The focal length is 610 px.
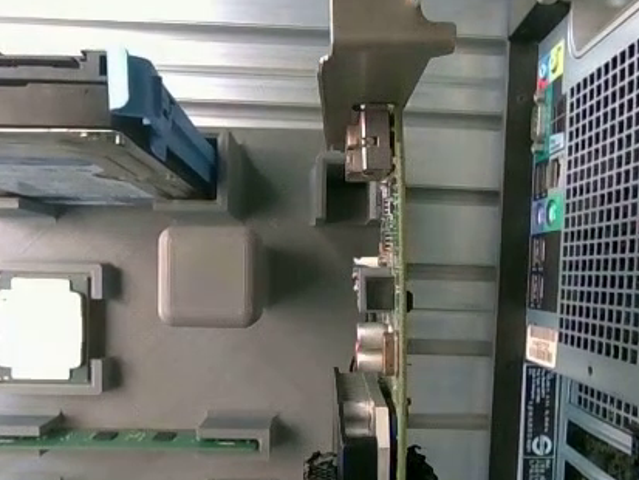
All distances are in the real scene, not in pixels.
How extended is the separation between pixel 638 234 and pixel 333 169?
0.431 feet

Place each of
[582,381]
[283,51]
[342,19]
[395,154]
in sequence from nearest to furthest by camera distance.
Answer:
[342,19] < [395,154] < [582,381] < [283,51]

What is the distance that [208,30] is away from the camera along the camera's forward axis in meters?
0.328

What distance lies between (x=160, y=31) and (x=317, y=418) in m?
0.217

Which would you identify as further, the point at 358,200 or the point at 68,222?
the point at 68,222

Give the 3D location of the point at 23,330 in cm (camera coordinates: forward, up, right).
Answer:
(29.6, -4.4, -14.3)

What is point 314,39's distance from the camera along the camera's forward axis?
0.327 meters

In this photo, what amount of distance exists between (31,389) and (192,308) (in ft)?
0.568

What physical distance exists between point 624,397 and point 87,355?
0.241 m

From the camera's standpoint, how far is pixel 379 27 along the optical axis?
0.389 feet

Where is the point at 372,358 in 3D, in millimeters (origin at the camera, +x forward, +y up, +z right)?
(155, -31, 14)

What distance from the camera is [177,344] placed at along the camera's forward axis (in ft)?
1.023

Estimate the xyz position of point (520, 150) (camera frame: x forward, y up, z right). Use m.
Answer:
(0.304, 0.044, 0.100)

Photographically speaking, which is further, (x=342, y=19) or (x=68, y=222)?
(x=68, y=222)

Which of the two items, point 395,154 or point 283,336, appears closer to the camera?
point 395,154

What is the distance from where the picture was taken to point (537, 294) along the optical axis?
28.8 cm

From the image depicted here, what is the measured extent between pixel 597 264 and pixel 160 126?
16.6 centimetres

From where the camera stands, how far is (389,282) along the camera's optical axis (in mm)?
153

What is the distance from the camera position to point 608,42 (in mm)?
233

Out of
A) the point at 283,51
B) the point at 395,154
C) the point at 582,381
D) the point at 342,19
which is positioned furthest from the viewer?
the point at 283,51

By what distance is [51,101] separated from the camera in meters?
0.167

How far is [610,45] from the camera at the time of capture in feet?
0.758

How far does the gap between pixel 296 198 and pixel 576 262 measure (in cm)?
13.9
